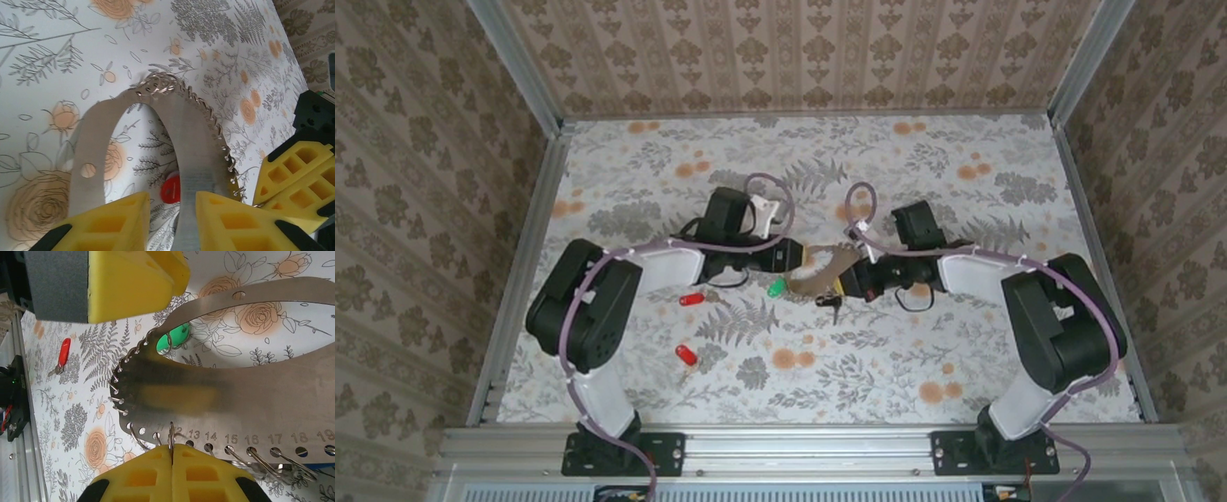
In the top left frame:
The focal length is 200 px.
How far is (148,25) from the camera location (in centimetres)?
20.0

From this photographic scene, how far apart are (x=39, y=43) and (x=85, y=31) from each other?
36 mm

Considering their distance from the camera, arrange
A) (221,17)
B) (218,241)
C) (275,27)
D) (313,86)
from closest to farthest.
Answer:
(218,241) → (221,17) → (275,27) → (313,86)

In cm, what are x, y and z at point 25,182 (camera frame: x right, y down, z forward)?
(-7.9, 3.1, 11.1)

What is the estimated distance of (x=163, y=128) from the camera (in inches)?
7.22

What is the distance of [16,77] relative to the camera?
11.9 cm

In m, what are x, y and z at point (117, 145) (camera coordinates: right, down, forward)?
(-0.038, 0.015, 0.151)

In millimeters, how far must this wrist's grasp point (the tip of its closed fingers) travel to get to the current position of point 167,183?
75

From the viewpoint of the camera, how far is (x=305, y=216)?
123 millimetres

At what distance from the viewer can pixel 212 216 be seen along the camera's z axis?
67mm

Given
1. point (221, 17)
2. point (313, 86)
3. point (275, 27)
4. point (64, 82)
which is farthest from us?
point (313, 86)

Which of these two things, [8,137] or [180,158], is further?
[180,158]

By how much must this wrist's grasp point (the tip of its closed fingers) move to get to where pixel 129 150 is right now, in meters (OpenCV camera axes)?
(-0.032, -0.016, 0.063)

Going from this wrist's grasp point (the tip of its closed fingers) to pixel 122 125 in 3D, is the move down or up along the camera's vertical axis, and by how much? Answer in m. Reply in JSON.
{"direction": "up", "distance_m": 0.034}

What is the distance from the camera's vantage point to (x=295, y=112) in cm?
17.4

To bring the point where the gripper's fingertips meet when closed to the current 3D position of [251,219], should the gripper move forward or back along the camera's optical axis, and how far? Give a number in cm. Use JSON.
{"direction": "back", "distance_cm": 2.6}

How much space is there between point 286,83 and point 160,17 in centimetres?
33.1

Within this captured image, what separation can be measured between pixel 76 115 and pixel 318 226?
16.8 centimetres

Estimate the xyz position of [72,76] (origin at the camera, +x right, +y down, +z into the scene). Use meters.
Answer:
(-0.067, -0.034, 0.140)

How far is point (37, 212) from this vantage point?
4.38 inches

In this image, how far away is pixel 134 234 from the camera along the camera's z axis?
2.46 inches

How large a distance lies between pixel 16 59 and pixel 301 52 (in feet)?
2.11

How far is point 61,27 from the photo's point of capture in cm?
14.3

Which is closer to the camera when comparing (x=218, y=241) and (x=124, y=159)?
(x=218, y=241)

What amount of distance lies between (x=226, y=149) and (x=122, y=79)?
12.2 cm

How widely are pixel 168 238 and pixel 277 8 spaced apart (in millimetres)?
626

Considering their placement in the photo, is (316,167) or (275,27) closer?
(316,167)
